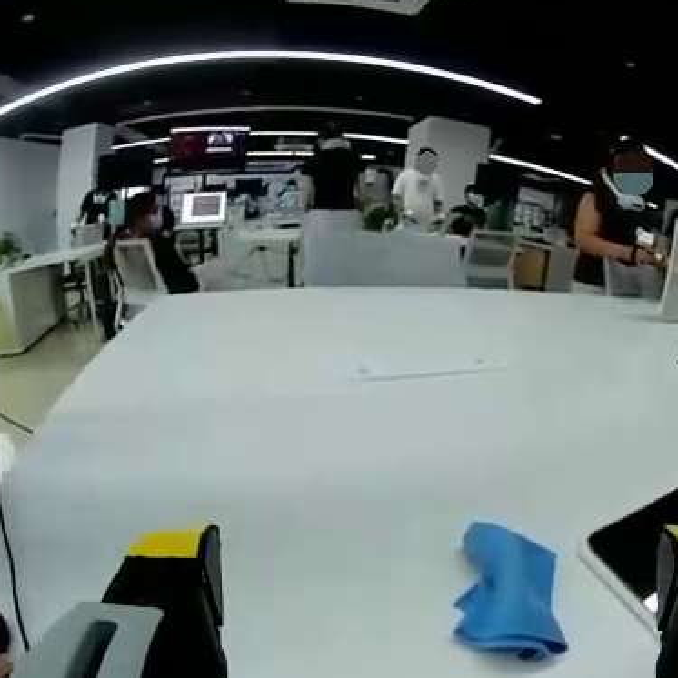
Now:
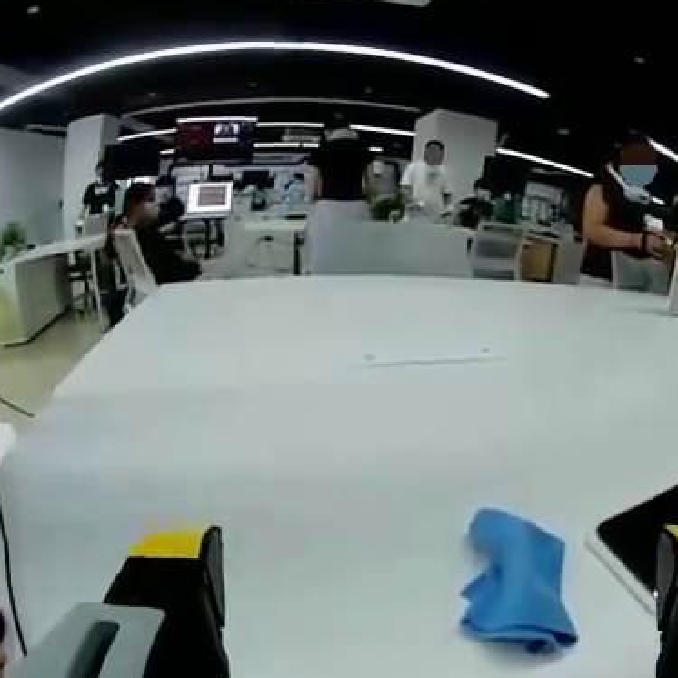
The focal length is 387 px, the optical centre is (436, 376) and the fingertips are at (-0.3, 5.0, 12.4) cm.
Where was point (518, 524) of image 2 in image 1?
[510, 536]
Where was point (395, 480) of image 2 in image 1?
[389, 493]
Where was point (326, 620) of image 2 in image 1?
[323, 629]
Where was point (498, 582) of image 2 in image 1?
[490, 593]
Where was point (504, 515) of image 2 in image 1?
[496, 528]
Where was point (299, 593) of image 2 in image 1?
[295, 602]
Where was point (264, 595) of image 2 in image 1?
[262, 604]
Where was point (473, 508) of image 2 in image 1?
[466, 521]
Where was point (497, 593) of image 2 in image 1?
[489, 604]
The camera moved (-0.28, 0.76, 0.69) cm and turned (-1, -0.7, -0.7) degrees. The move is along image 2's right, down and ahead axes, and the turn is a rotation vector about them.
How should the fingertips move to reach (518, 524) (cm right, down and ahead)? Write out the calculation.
Match in image 1: (510, 536)
Lens distortion: small
Without the rotation = (510, 536) rotated by (1, 0.7, 0.7) degrees = (512, 529)
Parallax in x = 512 − 518 = -6 px, too small to triangulate
Depth by eye ≈ 26.9 cm
Right of the camera ≈ 6.2 cm
Down from the camera ≈ 11.1 cm
From the fingertips = (right, down, depth) − fingertips = (6.2, 11.1, 26.9) − (-0.3, 5.0, 12.4) = (6.5, 6.1, 14.5) cm
Would the fingertips close on that exact spot? no
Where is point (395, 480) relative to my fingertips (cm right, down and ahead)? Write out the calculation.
Match in image 1: (389, 493)
Lens distortion: small
Without the rotation = (389, 493) rotated by (1, 0.7, 0.7) degrees = (393, 485)
Parallax in y = 485 − 480 = 5 px, too small to triangulate
Depth by eye ≈ 34.1 cm
Right of the camera ≈ -3.7 cm
Down from the camera ≈ 9.5 cm
From the fingertips = (right, down, depth) − fingertips = (-3.7, 9.5, 34.1) − (-0.3, 5.0, 12.4) = (-3.4, 4.5, 21.7) cm
Would the fingertips close on that exact spot? no
